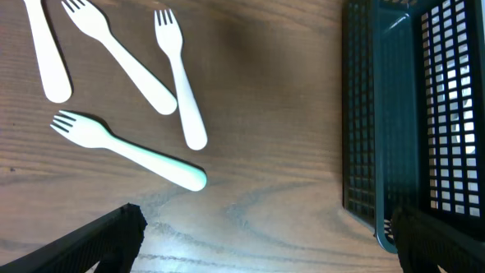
With respect to the gripper tips, the lateral displacement of the black basket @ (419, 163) is 19.0 cm to the right.
The distance separating the fork @ (79, 128) from the fingertips is 24.0 cm.
